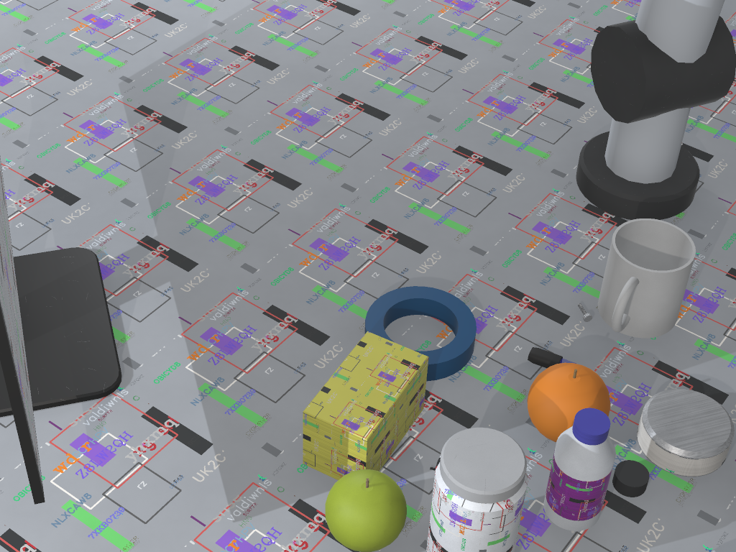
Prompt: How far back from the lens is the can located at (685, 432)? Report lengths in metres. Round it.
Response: approx. 1.1 m

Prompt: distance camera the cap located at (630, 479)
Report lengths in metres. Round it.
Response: approx. 1.1 m

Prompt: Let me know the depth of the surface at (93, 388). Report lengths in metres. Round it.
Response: approx. 1.2 m

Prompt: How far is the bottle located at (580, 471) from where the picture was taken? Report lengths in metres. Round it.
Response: approx. 1.0 m

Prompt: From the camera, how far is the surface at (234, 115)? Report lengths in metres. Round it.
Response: approx. 1.5 m

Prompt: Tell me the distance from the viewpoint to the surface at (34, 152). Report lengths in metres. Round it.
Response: approx. 1.5 m

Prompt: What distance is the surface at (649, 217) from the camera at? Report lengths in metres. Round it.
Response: approx. 1.4 m

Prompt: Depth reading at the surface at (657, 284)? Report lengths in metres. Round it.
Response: approx. 1.2 m

